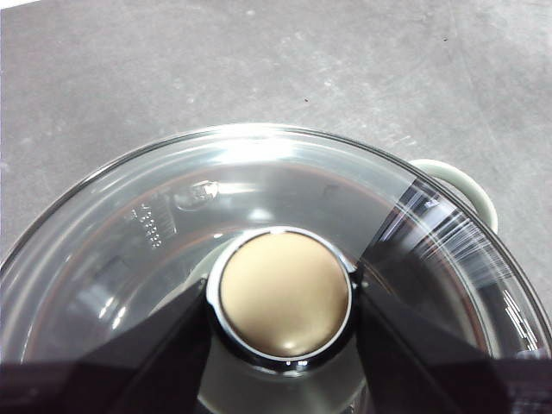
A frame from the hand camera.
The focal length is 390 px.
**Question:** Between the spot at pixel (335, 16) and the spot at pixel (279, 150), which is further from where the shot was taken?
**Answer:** the spot at pixel (335, 16)

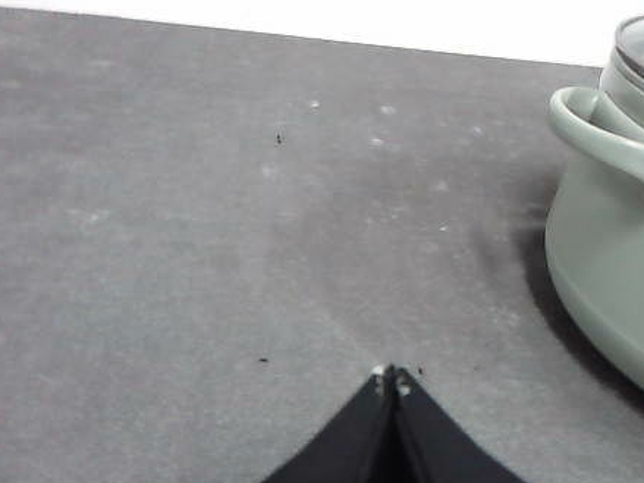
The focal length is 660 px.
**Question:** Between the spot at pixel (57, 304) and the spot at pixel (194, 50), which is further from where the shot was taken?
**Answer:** the spot at pixel (194, 50)

